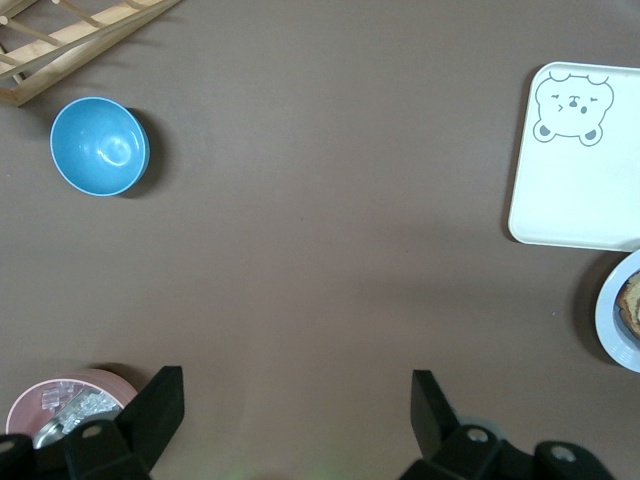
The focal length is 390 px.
I want to know how far the point at (30, 425) is from the camera.
[A] 1.136 meters
[B] 0.614 meters
B
So how far away from us is the point at (196, 430) in this picture?
[A] 0.668 meters
[B] 0.202 meters
[C] 0.111 meters
[D] 0.368 meters
A
distance from the point at (257, 140) to the point at (341, 262)?
[A] 0.400 meters
[B] 0.228 meters
[C] 0.703 meters
B
Estimate the distance between the camera and the point at (213, 184).
[A] 0.596 meters
[B] 0.153 meters
[C] 0.302 meters
[D] 0.078 meters
A
